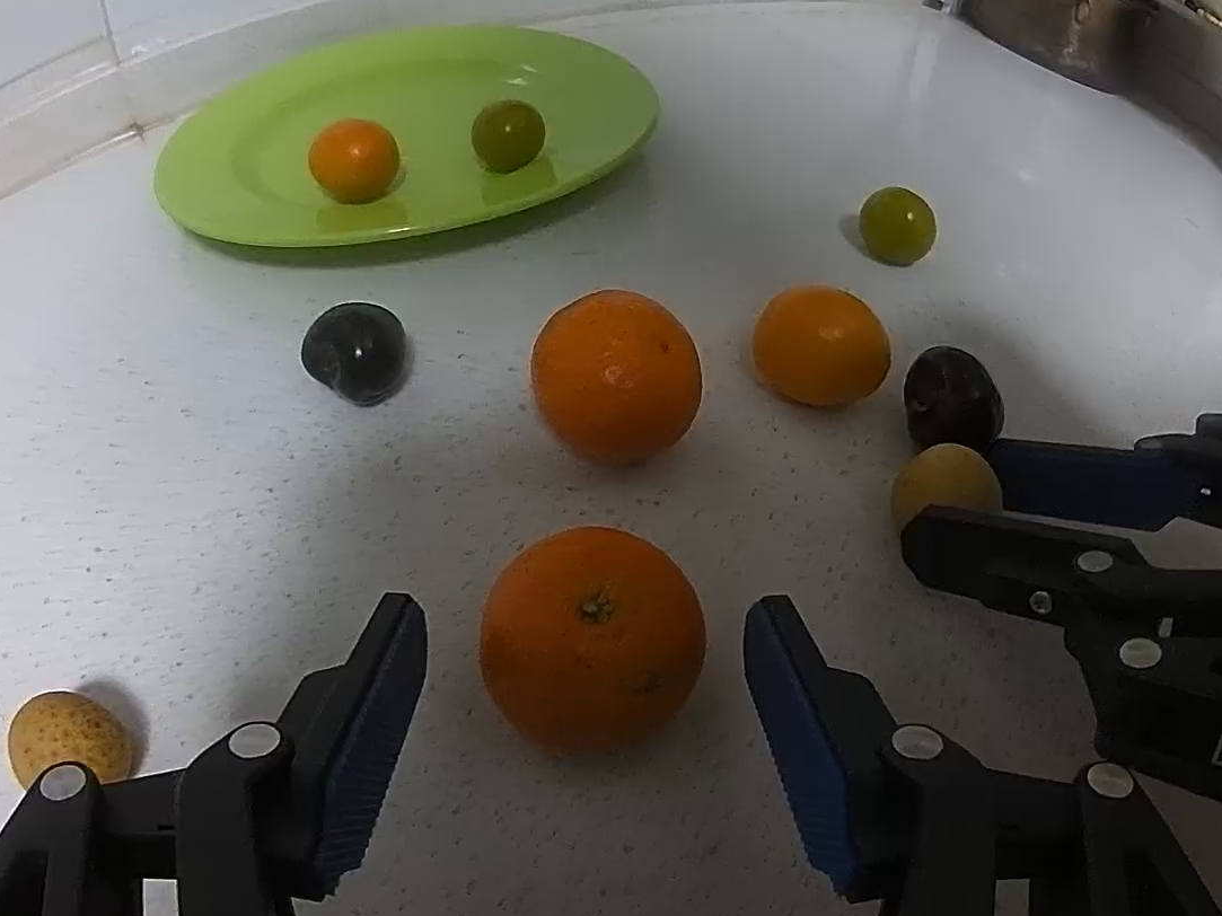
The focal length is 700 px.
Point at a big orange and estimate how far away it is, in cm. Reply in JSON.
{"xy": [592, 639], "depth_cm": 10.6}
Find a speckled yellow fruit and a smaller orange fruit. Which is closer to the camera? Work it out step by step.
Speckled yellow fruit: pixel (68, 738), depth ≈ 9.7 cm
Smaller orange fruit: pixel (820, 345), depth ≈ 16.5 cm
Comparison: 9.7 < 16.5
Answer: speckled yellow fruit
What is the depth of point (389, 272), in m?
0.22
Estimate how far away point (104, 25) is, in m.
0.27
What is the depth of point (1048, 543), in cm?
10.7
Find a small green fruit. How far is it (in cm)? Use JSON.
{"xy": [508, 134], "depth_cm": 23.8}
